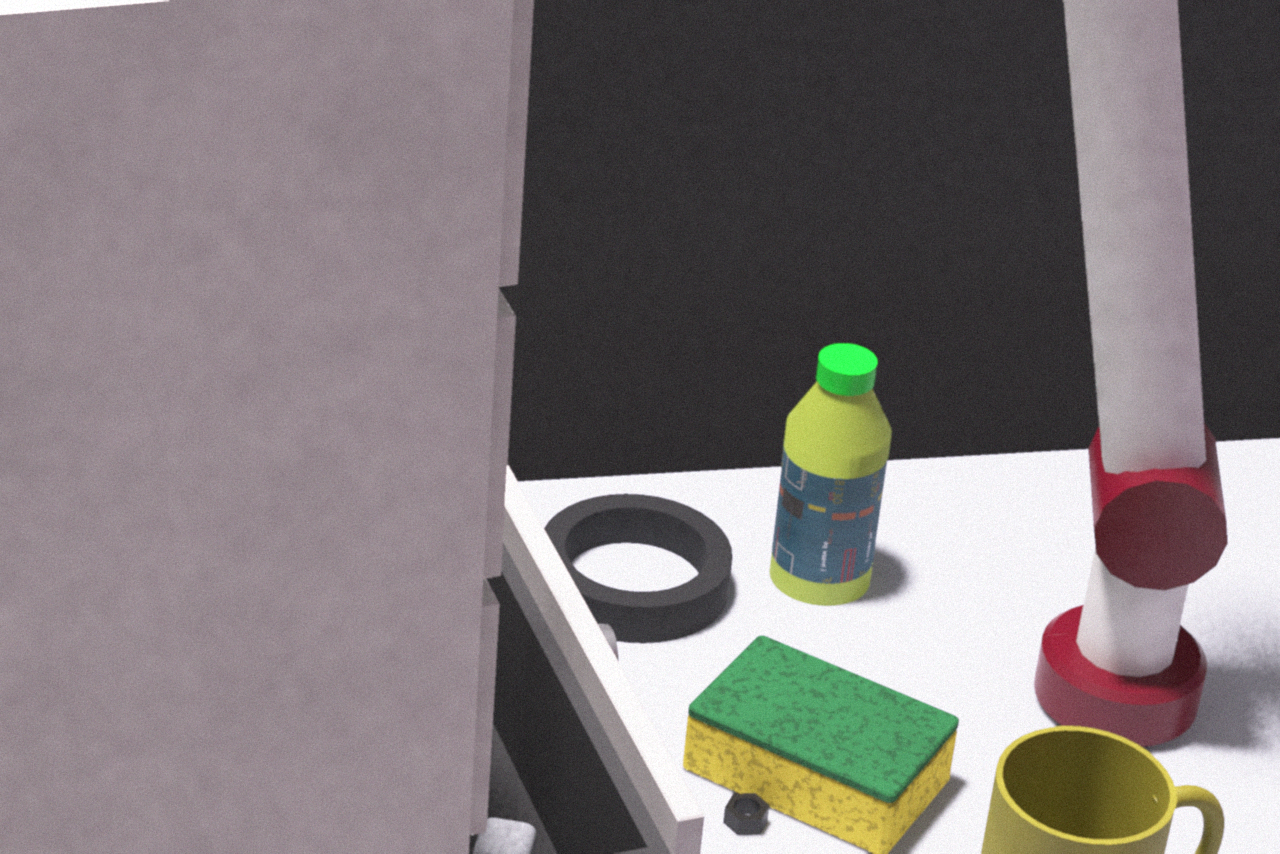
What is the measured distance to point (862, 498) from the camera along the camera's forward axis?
4.939 ft

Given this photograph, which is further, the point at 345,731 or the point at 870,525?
the point at 870,525

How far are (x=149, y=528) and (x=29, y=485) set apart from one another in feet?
0.157

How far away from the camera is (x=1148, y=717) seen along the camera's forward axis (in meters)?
1.442

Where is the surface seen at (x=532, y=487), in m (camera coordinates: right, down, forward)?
(-0.060, 0.034, 1.613)

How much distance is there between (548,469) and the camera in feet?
6.008

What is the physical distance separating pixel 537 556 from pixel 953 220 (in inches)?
21.37

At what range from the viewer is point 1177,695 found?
1.443m

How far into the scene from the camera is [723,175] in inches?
68.42

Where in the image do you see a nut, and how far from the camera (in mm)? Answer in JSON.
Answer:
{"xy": [743, 807], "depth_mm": 1391}

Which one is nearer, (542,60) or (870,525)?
(870,525)

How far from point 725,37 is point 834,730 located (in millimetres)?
481

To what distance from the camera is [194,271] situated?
0.957 meters

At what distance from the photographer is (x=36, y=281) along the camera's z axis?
0.939 metres

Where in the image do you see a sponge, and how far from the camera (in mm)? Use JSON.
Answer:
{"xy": [820, 743], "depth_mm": 1379}

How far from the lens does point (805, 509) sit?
4.954 ft

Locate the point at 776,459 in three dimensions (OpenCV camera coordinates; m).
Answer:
(0.088, 0.021, 1.864)

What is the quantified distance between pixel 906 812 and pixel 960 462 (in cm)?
33.7

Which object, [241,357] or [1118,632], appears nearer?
[241,357]
